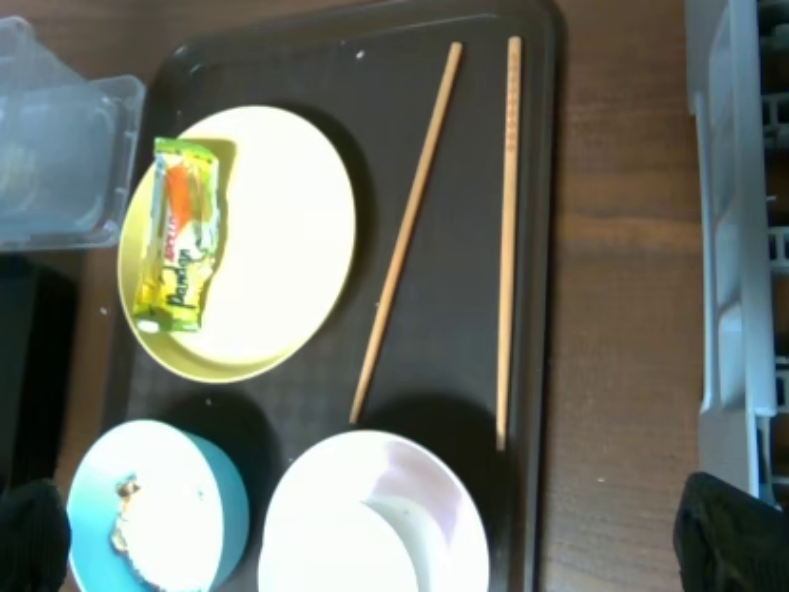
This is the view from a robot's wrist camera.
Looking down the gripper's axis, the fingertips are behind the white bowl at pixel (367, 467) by nineteen centimetres.
